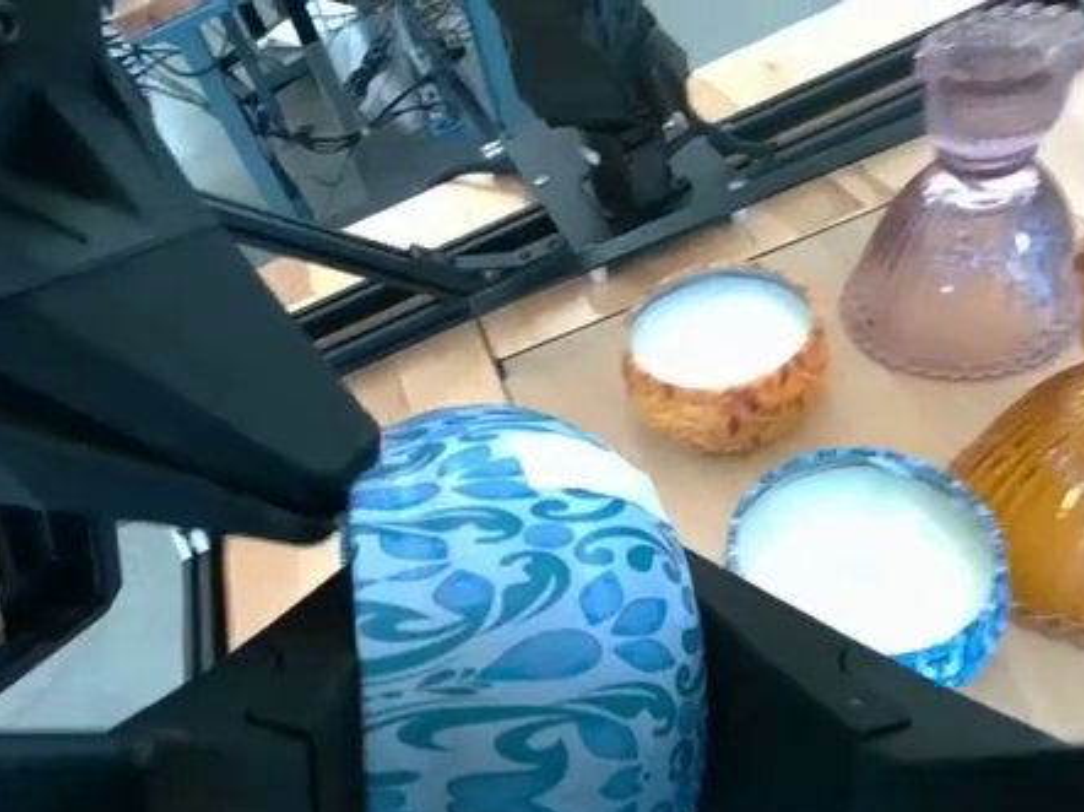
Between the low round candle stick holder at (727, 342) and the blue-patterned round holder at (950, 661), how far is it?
~0.106 metres
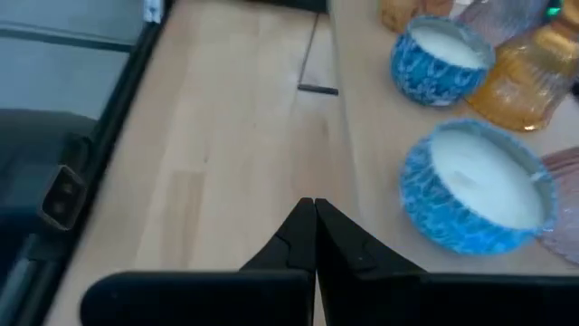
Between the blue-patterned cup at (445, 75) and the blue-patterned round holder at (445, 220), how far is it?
~0.094 metres
